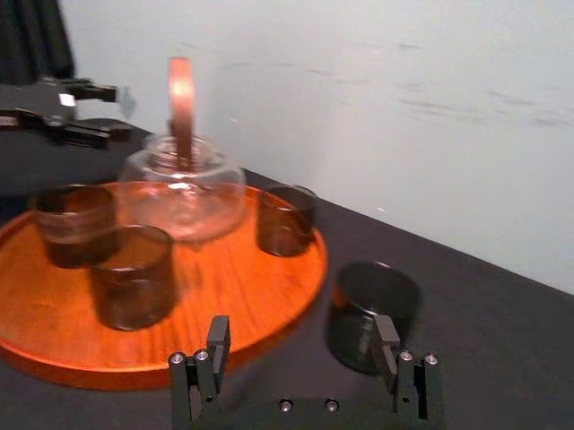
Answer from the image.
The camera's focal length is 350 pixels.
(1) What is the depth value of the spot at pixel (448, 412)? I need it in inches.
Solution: Around 9.4 inches.
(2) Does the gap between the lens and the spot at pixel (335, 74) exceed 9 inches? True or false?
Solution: True.
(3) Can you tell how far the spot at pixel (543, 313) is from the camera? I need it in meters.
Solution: Around 0.338 meters.
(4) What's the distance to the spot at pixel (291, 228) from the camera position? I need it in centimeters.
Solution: The depth is 36.3 centimeters.
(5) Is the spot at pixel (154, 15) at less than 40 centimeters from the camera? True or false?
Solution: False.
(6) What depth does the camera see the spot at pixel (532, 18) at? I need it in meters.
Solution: The depth is 0.333 meters.
